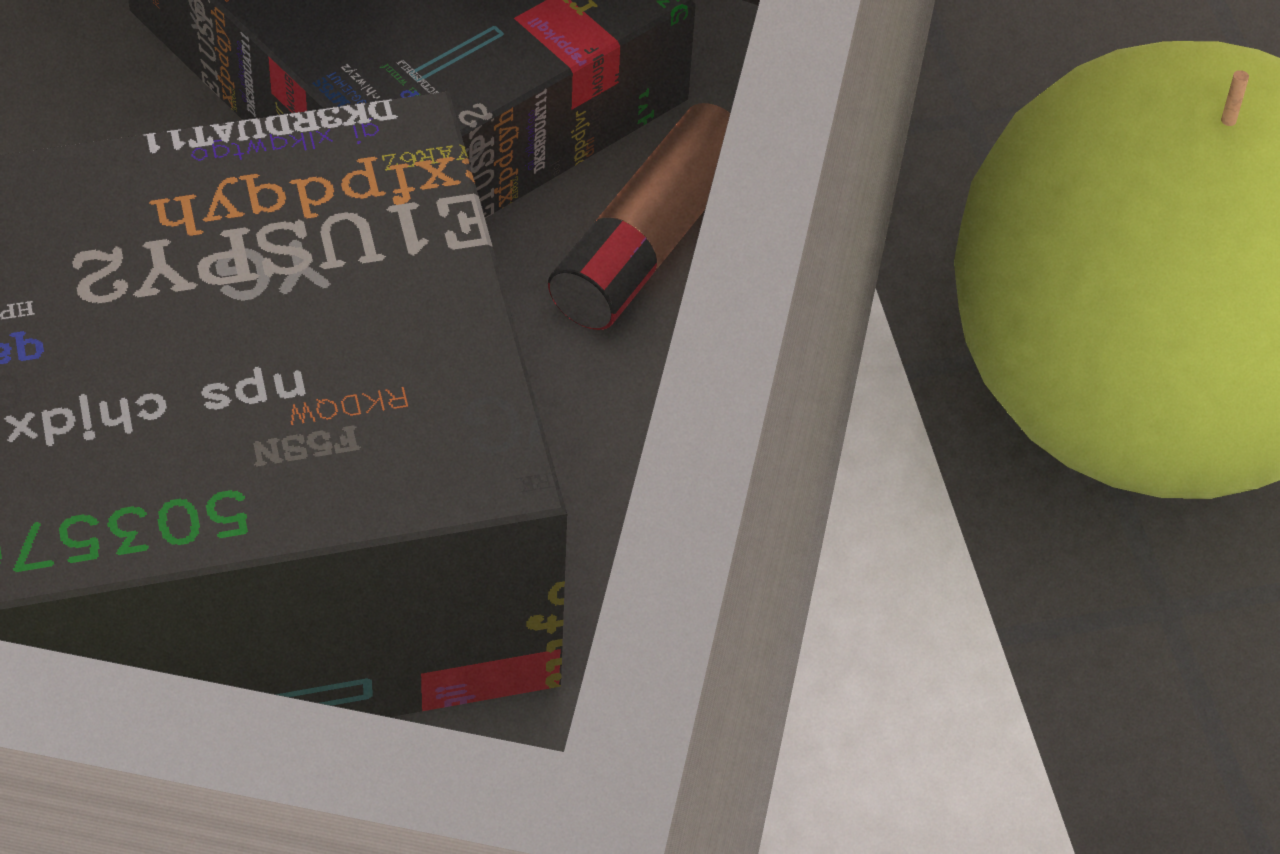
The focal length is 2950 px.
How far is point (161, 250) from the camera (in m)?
0.478
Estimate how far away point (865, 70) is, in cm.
32.0
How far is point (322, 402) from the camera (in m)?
0.459
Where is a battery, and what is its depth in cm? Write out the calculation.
Pixel: (641, 222)
Endpoints: (620, 191), (679, 240)
Span in pixels = sqrt((679 - 620)^2 + (240 - 191)^2) = 77 px
Real span: about 1.4 cm
Depth = focal length * real span / span in pixels = 2950 * 1.4 / 77 = 53.6 cm
